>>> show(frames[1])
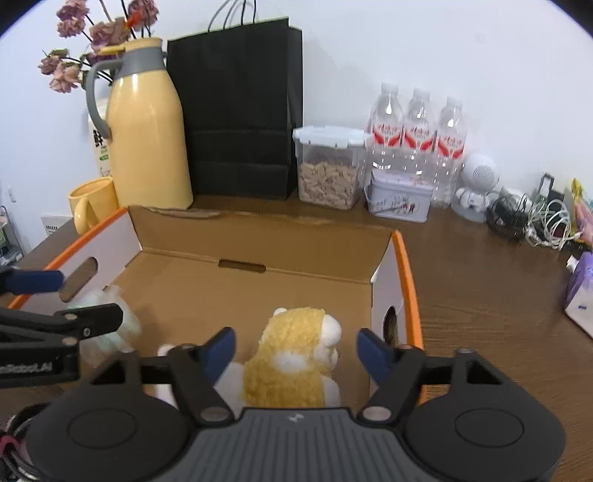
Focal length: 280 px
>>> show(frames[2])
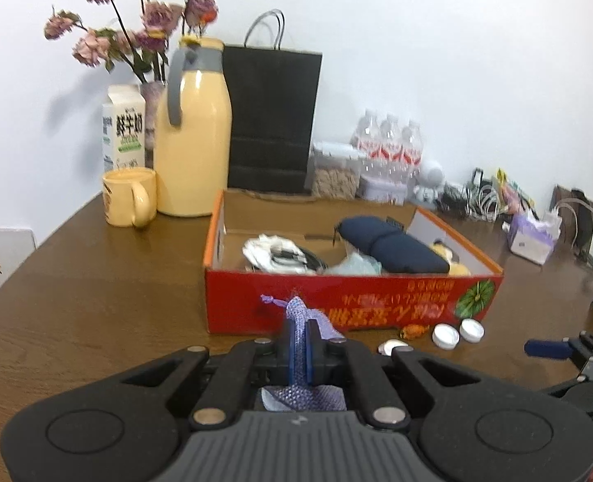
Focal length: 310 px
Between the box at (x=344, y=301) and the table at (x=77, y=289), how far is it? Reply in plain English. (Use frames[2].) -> The table at (x=77, y=289) and the box at (x=344, y=301) sit about 29.6 cm from each other.
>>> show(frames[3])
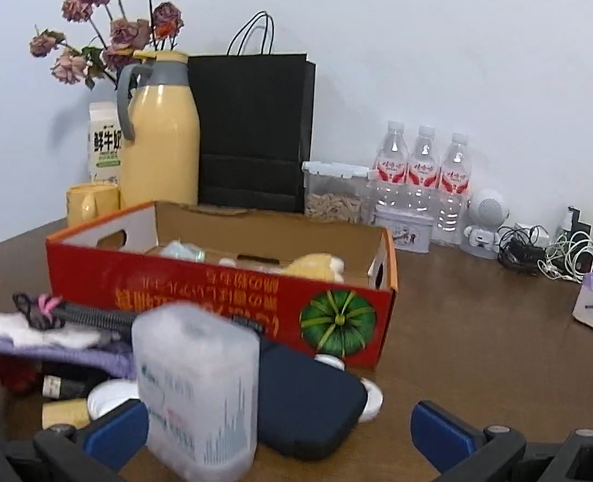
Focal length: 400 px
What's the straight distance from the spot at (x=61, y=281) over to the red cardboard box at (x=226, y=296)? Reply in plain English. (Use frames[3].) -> The direct distance between the spot at (x=61, y=281) and the red cardboard box at (x=226, y=296) works out to 17.7 cm.
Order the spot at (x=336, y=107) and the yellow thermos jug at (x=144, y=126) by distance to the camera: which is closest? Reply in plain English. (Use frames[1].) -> Between the spot at (x=336, y=107) and the yellow thermos jug at (x=144, y=126), the one closer to the camera is the yellow thermos jug at (x=144, y=126).
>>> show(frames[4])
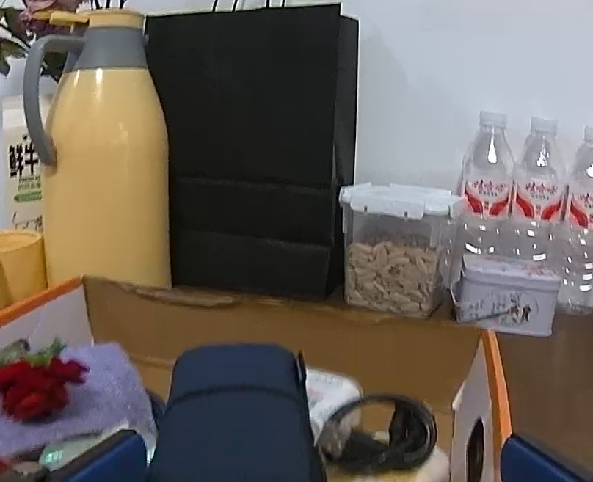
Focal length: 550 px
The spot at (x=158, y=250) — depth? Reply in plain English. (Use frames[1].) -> The spot at (x=158, y=250) is at a depth of 33.3 cm.
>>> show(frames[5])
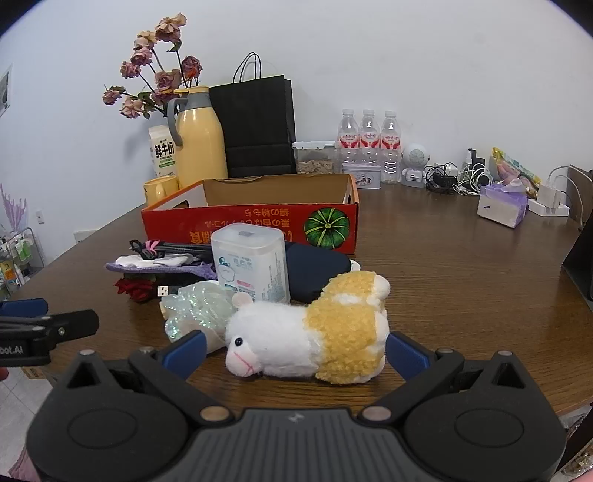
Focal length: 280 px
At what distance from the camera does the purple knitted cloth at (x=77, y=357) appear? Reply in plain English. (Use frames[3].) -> The depth of the purple knitted cloth at (x=77, y=357) is 22.4 cm.
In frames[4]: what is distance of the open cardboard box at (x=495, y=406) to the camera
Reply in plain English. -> The open cardboard box at (x=495, y=406) lies at roughly 25.9 cm from the camera.
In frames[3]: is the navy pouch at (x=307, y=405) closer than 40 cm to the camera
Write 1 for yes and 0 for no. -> 1
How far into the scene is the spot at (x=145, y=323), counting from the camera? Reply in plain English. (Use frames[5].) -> The estimated depth of the spot at (x=145, y=323) from the camera is 25.6 cm.
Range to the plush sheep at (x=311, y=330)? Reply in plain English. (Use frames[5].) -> The z-distance from the camera to the plush sheep at (x=311, y=330) is 17.1 cm.
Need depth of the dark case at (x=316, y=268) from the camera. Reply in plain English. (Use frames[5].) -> The depth of the dark case at (x=316, y=268) is 28.0 cm.
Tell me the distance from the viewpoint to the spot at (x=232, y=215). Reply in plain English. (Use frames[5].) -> The spot at (x=232, y=215) lies at roughly 35.8 cm from the camera.
